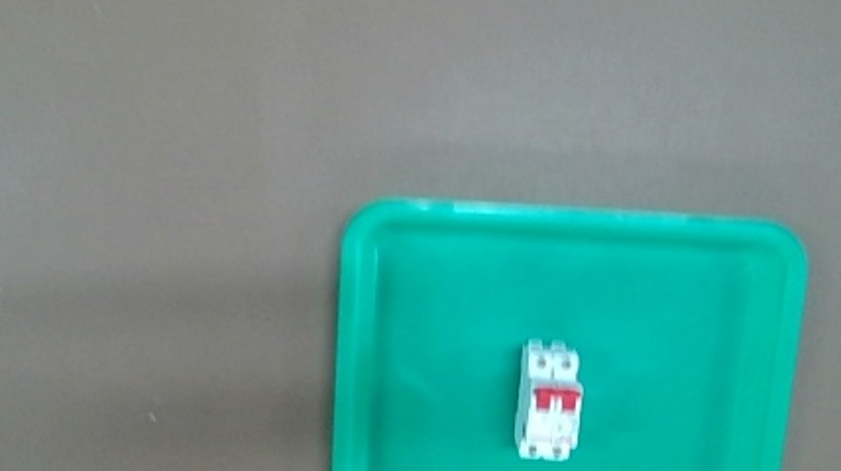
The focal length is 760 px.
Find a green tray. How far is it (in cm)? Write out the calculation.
Pixel: (680, 307)
Edge pixels: (337, 370), (788, 397)
Apparent size = sqrt((788 - 337)**2 + (397 - 370)**2) = 452 px
Actual size ~ 33.3 cm
Distance from the camera = focal length * actual size / apparent size = 760 * 33.3 / 452 = 56.0 cm
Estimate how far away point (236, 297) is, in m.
0.583
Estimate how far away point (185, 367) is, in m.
0.594
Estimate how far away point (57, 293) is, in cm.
58.8
